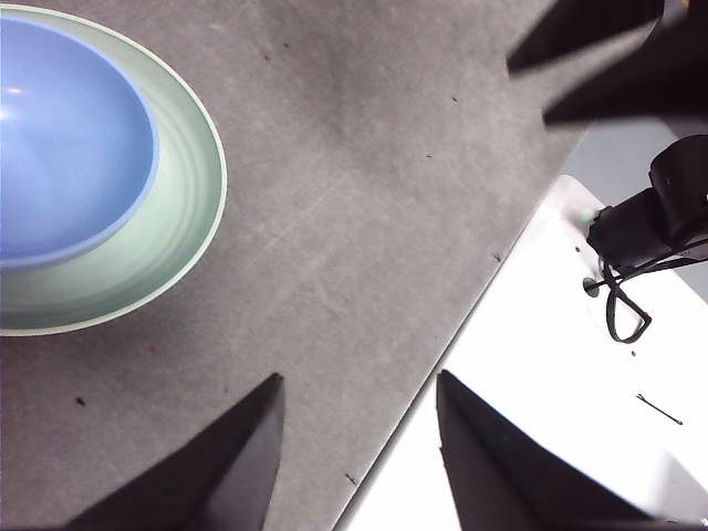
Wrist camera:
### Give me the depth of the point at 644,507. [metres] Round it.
0.40 m

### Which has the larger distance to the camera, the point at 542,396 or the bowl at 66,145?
the point at 542,396

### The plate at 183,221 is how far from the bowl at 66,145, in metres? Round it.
0.08 m

